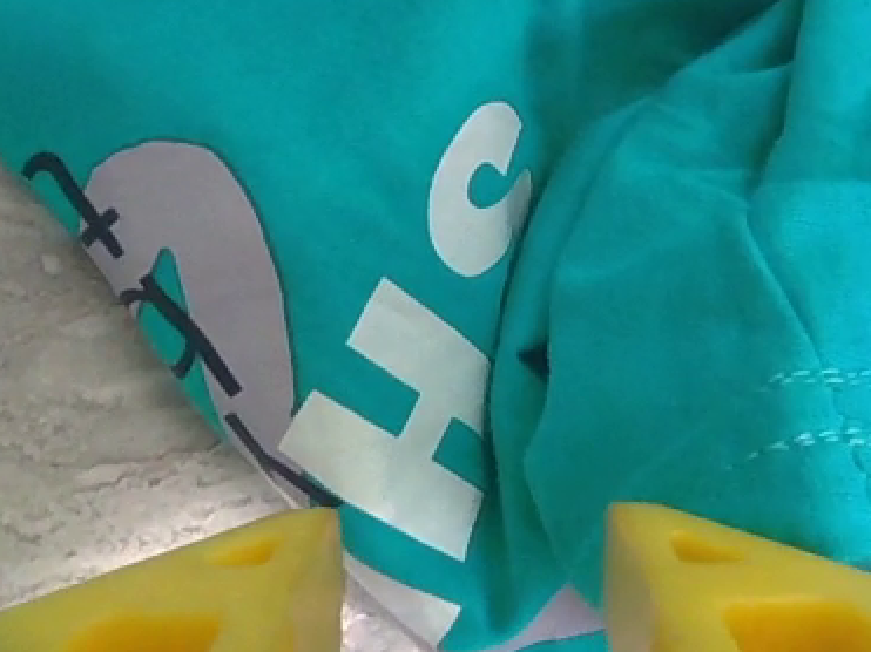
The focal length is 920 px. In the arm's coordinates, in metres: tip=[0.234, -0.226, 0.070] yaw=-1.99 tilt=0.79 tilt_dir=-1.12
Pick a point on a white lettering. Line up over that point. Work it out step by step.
White lettering: at (426, 446)
Where the gripper would land: (344, 509)
Offset right in the picture ~ 0.012 m
Offset up in the picture ~ 0.007 m
Picture right, in the arm's axes = (cos(yaw), sin(yaw)) = (cos(-1.99), sin(-1.99)) = (-0.407, -0.913)
Picture up, in the arm's axes = (-sin(yaw), cos(yaw)) = (0.913, -0.407)
Move = offset right * picture right + offset up * picture up = 0.012 * (-0.407, -0.913) + 0.007 * (0.913, -0.407) = (0.002, -0.014) m
Target = tip + move = (0.234, -0.226) + (0.002, -0.014) = (0.236, -0.240) m
Length of the move = sqrt(0.002**2 + (-0.014)**2) = 0.014 m
Lined up to begin with (within 0.02 m)? 0.014 < 0.02, so yes
